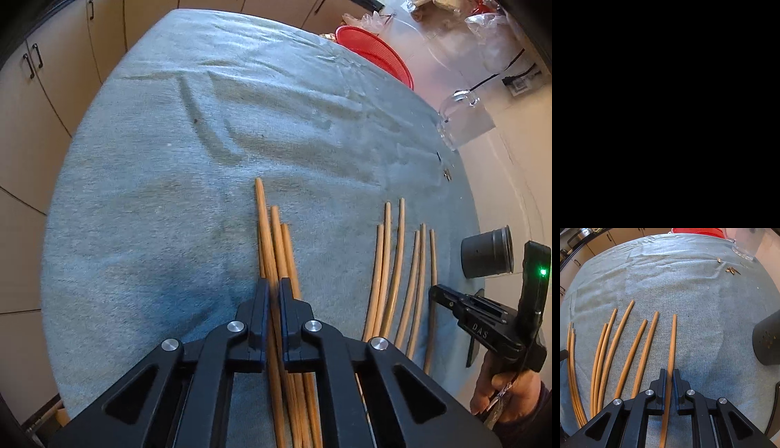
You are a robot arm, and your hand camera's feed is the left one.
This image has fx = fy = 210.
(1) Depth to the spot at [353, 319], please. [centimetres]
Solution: 15.4 cm.
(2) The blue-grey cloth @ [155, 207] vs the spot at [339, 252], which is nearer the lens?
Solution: The blue-grey cloth @ [155, 207].
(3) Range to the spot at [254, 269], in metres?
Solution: 0.137 m.
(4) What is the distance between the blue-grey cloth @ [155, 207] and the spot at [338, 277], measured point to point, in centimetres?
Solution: 14.2 cm.
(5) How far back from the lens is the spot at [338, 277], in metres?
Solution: 0.157 m.
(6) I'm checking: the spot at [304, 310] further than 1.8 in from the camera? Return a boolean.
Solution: True
